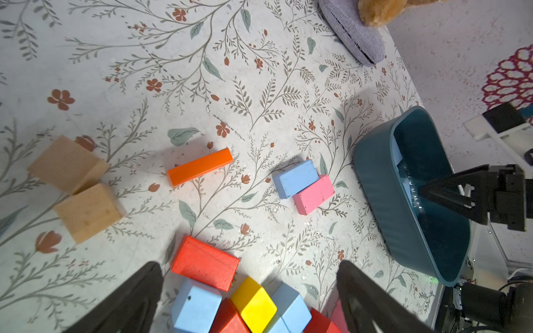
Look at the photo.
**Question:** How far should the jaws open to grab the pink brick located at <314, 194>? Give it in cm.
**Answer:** approx. 3.0cm

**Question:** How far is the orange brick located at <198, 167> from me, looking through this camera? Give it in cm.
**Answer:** approx. 17.7cm

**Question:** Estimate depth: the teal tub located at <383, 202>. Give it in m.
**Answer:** approx. 0.290m

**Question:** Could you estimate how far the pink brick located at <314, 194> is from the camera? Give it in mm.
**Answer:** approx. 252mm

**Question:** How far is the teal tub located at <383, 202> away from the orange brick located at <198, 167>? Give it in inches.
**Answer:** approx. 11.2in

